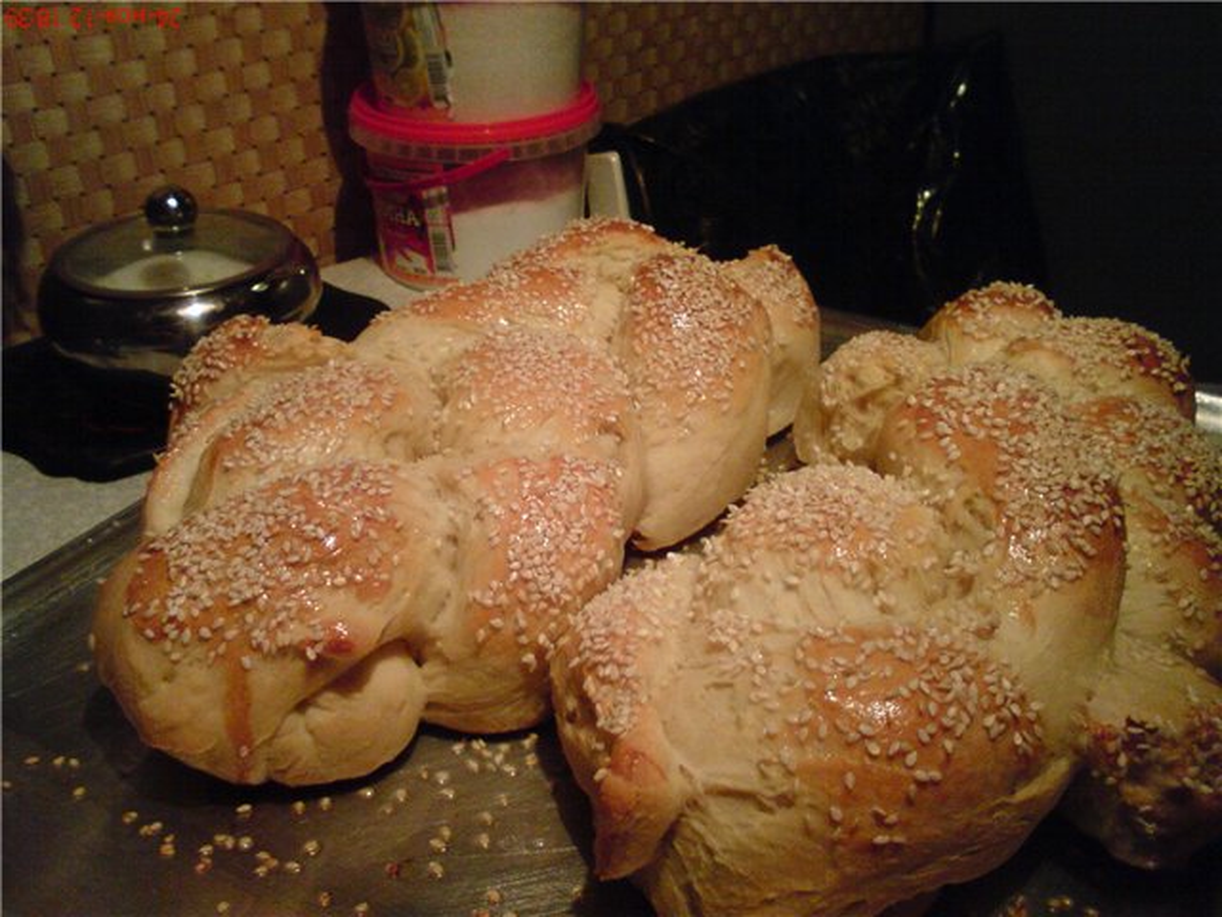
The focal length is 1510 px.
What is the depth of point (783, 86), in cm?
97.5
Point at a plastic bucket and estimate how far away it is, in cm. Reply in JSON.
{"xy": [470, 186], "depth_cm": 83.3}
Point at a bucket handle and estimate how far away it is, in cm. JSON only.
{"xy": [442, 174], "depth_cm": 82.0}
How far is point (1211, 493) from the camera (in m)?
0.604
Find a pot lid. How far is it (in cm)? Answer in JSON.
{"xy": [172, 249], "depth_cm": 73.3}
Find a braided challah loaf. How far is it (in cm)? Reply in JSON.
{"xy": [438, 495], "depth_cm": 59.0}
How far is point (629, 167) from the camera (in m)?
0.883
